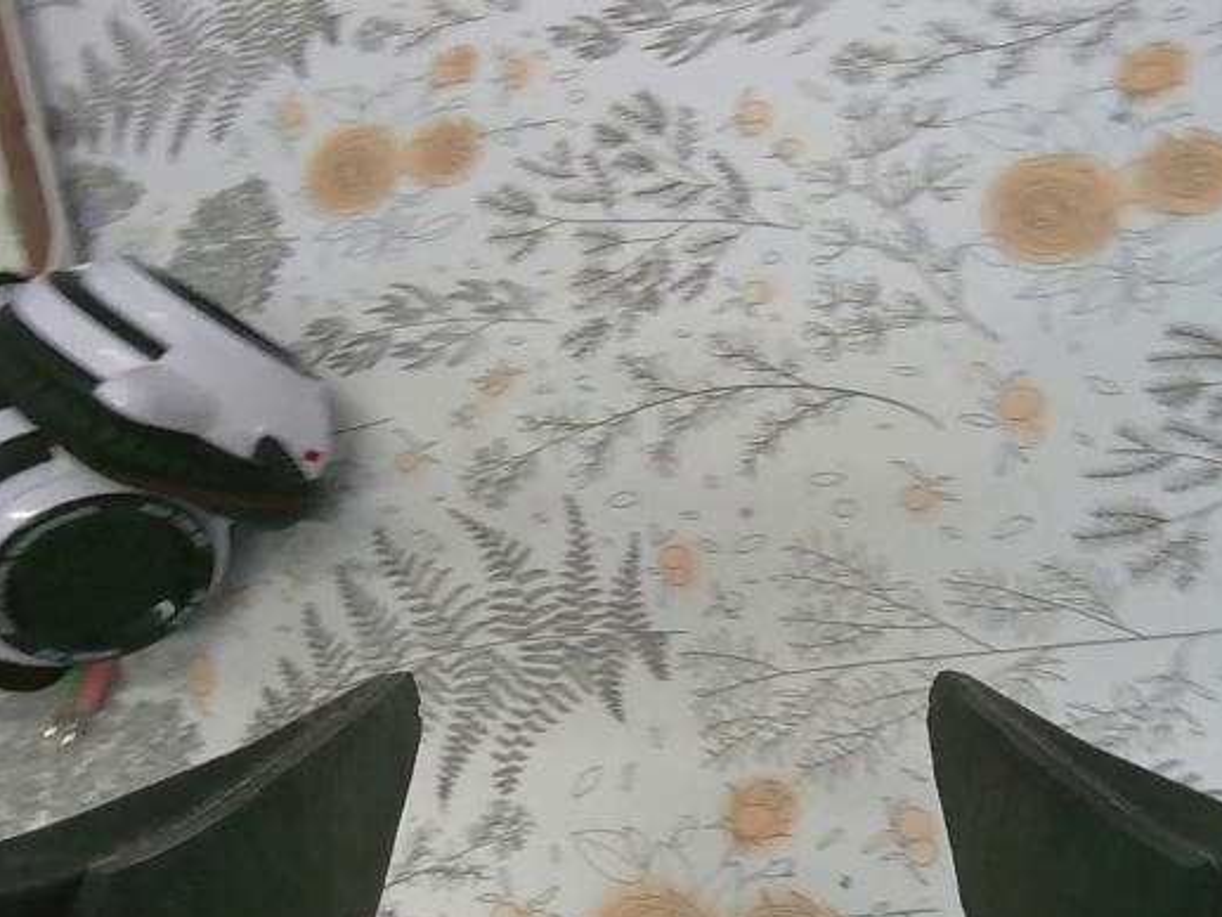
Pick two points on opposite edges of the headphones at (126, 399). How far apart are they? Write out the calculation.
True span ~ 12.5 cm
Opposite edges: (126, 261), (126, 653)
Span in the image = 653 - 261 = 392 px
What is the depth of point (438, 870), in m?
0.30
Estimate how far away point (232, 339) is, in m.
0.28
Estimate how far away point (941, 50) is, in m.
0.31
